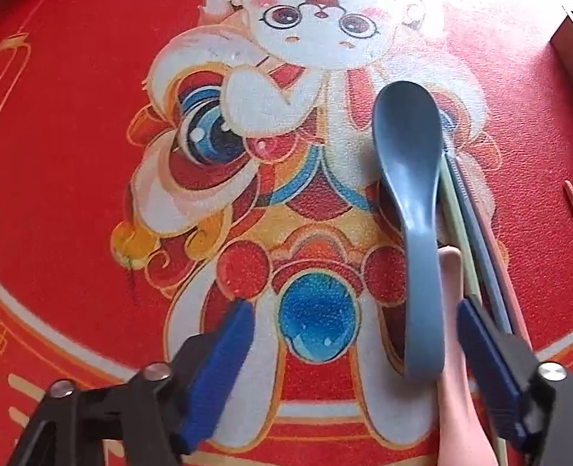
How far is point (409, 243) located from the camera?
5.65 inches

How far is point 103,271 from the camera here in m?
0.155

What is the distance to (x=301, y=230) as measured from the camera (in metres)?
0.164

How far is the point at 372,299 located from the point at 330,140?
83mm

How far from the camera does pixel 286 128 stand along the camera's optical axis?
18.3cm

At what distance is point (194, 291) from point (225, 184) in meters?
0.053

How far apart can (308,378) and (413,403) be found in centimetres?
4.7

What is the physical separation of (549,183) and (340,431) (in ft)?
0.612

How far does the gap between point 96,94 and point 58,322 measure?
0.134 m

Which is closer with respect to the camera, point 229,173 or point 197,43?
point 229,173

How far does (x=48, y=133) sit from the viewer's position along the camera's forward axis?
18.1 centimetres

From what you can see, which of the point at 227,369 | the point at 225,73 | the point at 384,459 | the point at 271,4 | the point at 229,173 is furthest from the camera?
the point at 271,4

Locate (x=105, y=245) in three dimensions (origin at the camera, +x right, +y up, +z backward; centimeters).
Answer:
(-8.9, -0.7, -16.0)

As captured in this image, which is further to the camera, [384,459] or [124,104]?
[124,104]

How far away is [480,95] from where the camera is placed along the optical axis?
198 millimetres

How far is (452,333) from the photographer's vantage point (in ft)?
0.466

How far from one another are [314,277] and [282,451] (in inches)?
3.08

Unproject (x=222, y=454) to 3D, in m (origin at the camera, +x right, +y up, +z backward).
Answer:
(-0.031, -0.093, -0.130)

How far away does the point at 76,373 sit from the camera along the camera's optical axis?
5.45 inches

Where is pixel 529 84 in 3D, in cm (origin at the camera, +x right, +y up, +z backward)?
(17.8, 11.1, -20.6)

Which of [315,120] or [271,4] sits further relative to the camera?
[271,4]

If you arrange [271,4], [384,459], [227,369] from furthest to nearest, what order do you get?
1. [271,4]
2. [384,459]
3. [227,369]

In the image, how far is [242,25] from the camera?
0.212 meters
